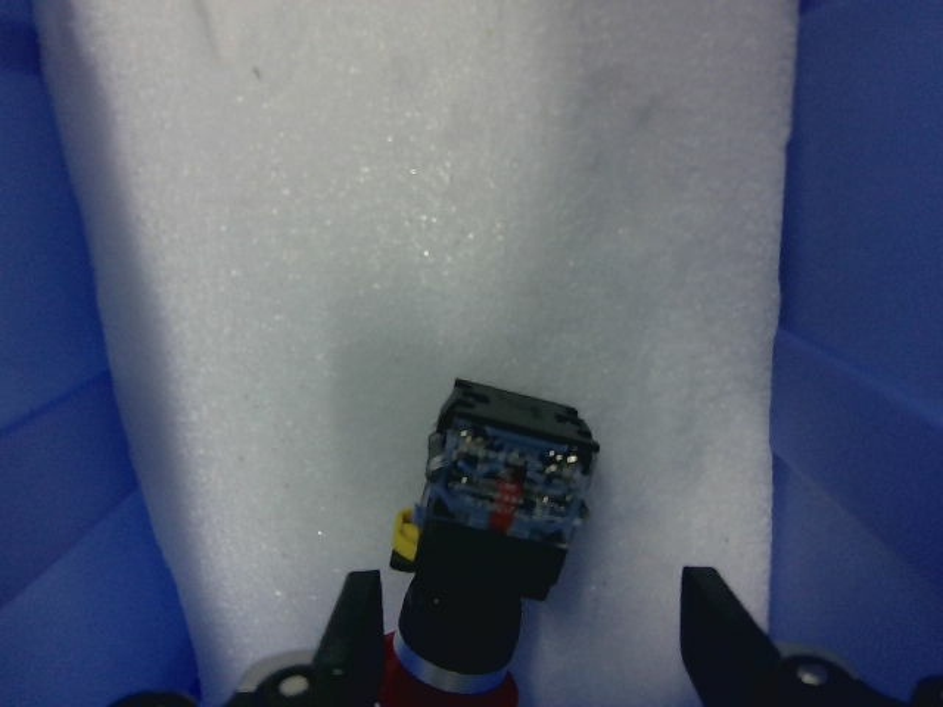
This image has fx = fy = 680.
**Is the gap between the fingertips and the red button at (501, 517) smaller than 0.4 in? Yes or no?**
No.

